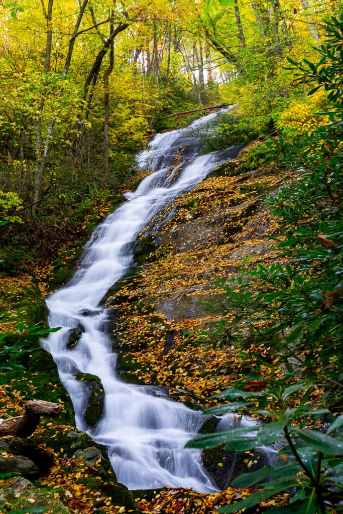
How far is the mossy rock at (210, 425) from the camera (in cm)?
485.5
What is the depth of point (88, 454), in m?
3.88
